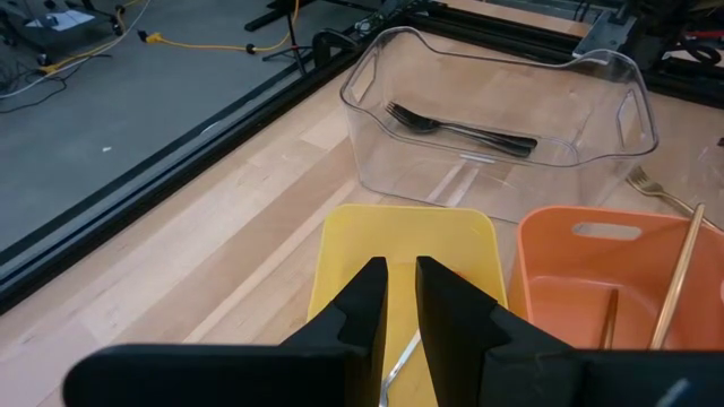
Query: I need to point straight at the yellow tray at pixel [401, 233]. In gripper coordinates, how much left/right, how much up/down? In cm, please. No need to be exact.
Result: 2 cm to the right, then 7 cm down
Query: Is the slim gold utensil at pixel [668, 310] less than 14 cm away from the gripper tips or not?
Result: no
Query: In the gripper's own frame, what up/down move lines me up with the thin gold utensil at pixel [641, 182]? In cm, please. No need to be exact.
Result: 5 cm down
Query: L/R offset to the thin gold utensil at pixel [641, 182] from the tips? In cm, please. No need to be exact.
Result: 28 cm to the right
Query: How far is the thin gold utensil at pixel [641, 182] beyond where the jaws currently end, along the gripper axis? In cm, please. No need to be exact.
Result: ~27 cm
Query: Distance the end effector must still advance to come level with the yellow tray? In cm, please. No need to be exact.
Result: ~18 cm
